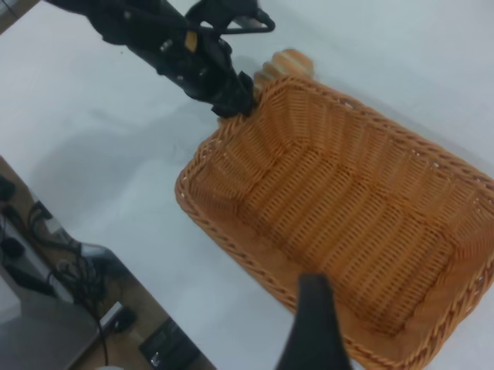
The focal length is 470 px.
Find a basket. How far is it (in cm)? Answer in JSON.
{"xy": [232, 223], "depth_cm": 50.5}
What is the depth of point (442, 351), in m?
0.46
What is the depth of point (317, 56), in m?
0.62
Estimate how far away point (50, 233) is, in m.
1.44
